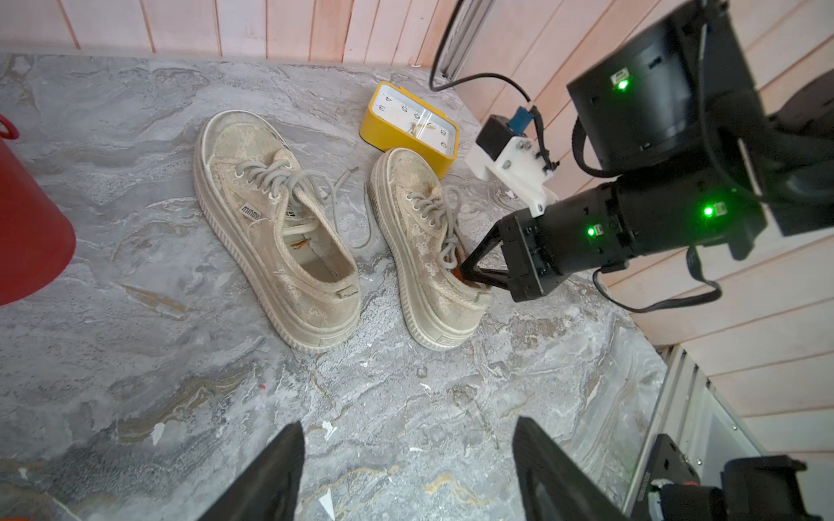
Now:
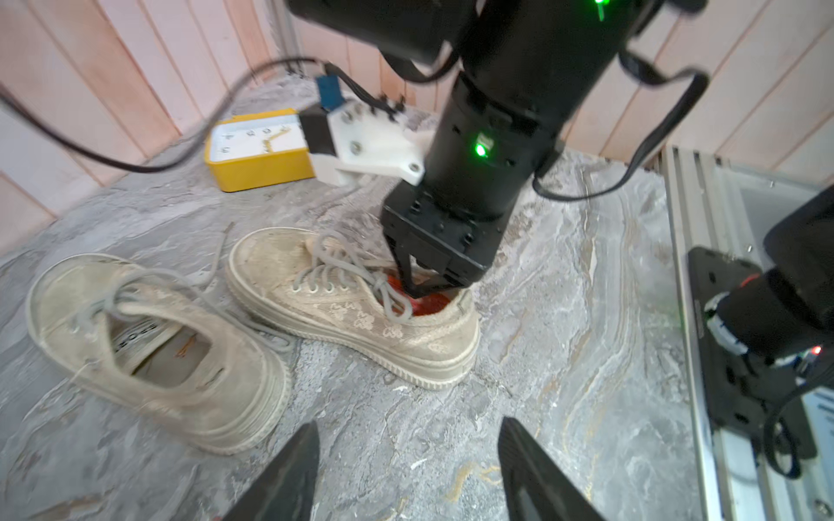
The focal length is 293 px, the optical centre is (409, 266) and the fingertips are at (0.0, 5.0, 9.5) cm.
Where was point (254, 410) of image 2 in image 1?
[339, 330]
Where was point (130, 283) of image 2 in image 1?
[306, 177]
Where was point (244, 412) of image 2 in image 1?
[334, 327]
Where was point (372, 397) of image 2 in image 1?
[403, 378]
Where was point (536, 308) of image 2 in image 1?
[541, 397]
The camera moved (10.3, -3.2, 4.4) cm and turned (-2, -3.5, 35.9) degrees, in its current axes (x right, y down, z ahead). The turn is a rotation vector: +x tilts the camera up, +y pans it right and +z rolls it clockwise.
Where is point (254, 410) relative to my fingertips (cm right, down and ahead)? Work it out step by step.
In image 1: (339, 330)
Lens distortion: small
Corrected for the turn = (339, 330) rotated by (2, 3.5, -35.9) degrees = (404, 342)
Disparity in x = 404 - 254 = 150 px
Pixels from centre = 404 - 409 = -5 px
Depth = (focal length * move right - pixels from centre * move ahead) / disparity = (293 * 10.3 - (-5) * 4.4) / 150 = (3017.9 - (-22)) / 150 = 3039.9 / 150 = 20.3 cm
Right of the camera ≈ -10.8 cm
Down from the camera ≈ 9.3 cm
Offset = (right, down, depth) - fingertips = (-10.8, 9.3, 20.3) - (0.0, 5.0, 9.5) = (-10.8, 4.3, 10.8) cm
Would the fingertips close on that exact spot? no
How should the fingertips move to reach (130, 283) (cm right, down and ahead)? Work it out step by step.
In image 1: (306, 177)
Lens distortion: small
Corrected for the turn = (306, 177) rotated by (2, 3.5, -35.9) degrees = (289, 240)
Disparity in x = 289 - 130 = 159 px
Pixels from centre = 289 - 409 = -120 px
Depth = (focal length * move right - pixels from centre * move ahead) / disparity = (293 * 10.3 - (-120) * 4.4) / 159 = (3017.9 - (-528)) / 159 = 3545.9 / 159 = 22.3 cm
Right of the camera = (x - centre x) * depth / focal length = (130 - 409) * 22.3 / 293 = -21.2 cm
Down from the camera = (y - centre y) * depth / focal length = (283 - 266) * 22.3 / 293 = 1.3 cm
Offset = (right, down, depth) - fingertips = (-21.2, 1.3, 22.3) - (0.0, 5.0, 9.5) = (-21.2, -3.7, 12.8) cm
Would the fingertips close on that exact spot? no
